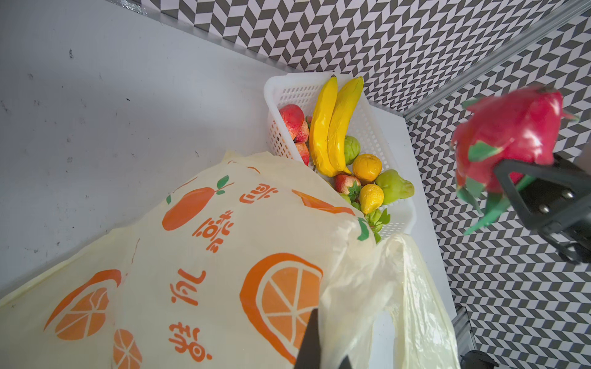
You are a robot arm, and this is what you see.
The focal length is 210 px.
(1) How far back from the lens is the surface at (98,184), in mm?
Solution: 257 millimetres
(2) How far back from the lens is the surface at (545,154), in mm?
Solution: 208 millimetres
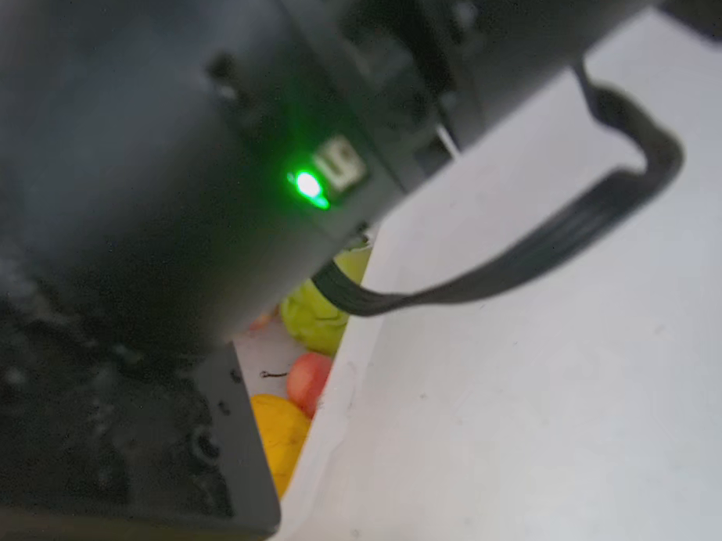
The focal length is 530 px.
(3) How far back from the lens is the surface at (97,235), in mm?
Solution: 64 millimetres
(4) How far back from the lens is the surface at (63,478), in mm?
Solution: 56 millimetres
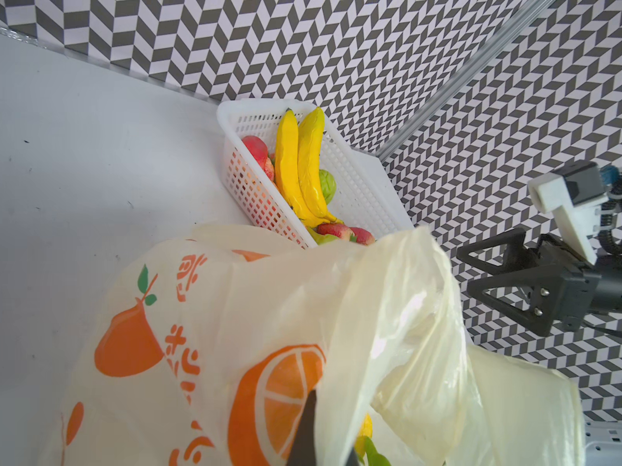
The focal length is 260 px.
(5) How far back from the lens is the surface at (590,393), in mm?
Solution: 591 millimetres
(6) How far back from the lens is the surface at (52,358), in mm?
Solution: 218 millimetres
